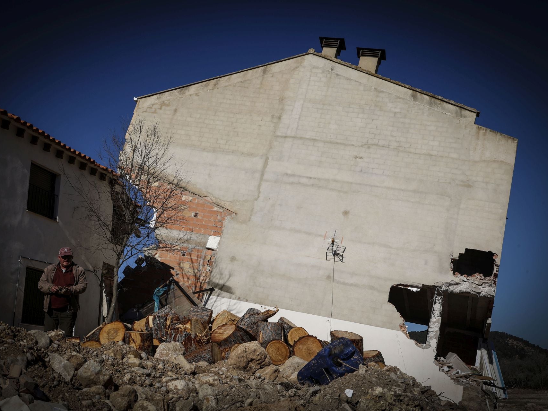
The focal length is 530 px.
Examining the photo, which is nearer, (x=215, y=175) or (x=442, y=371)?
(x=442, y=371)

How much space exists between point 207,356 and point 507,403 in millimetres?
11364

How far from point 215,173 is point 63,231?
5831 millimetres

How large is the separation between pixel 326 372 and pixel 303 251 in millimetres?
5829

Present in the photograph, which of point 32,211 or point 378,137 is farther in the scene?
point 378,137

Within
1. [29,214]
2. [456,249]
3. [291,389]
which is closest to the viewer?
[291,389]

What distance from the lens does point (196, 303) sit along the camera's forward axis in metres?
15.7

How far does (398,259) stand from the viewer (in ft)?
52.3

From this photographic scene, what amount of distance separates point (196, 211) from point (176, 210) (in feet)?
2.32

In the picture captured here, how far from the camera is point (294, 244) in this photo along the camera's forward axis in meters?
16.7

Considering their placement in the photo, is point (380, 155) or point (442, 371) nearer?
point (442, 371)

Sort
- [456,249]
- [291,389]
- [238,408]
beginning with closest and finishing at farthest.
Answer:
[238,408] → [291,389] → [456,249]

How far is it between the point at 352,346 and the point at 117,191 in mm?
8623

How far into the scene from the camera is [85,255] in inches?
585

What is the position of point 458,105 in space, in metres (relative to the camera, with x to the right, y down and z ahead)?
(5.90, -3.19, 17.21)

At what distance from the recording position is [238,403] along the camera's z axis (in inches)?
361

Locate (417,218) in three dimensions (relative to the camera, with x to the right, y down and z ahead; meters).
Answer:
(4.34, 0.38, 16.27)

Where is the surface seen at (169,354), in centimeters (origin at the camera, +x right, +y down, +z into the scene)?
(-233, 330, 1183)

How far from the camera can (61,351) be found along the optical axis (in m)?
8.76

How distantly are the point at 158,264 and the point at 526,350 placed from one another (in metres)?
29.6

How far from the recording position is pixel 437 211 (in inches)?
638

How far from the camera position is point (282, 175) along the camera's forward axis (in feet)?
58.1

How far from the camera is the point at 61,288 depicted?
10.1 metres
